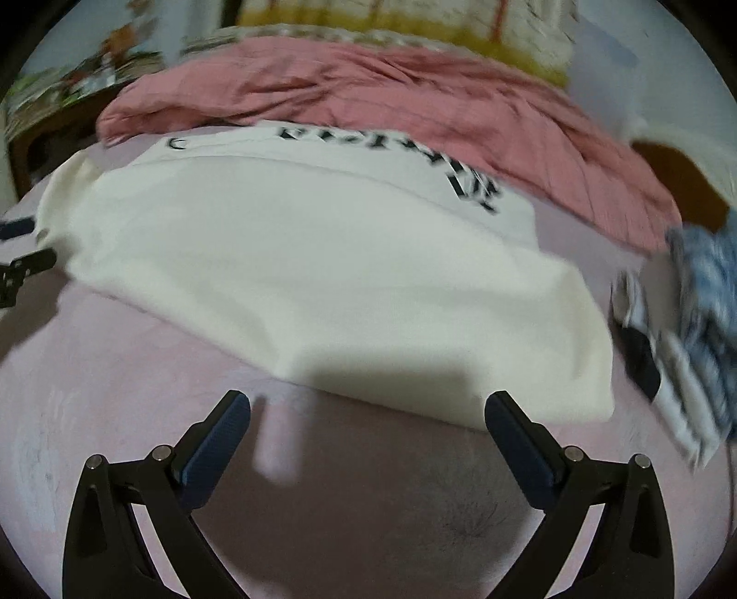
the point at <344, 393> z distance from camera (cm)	13.3
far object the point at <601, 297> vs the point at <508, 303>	point at <601, 297>
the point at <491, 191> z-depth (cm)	31.4
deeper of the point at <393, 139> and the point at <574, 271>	point at <393, 139>
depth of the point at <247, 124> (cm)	47.6
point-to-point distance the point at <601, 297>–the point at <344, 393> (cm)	31.7
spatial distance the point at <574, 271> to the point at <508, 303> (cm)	8.8
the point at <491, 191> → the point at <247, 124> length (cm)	51.7
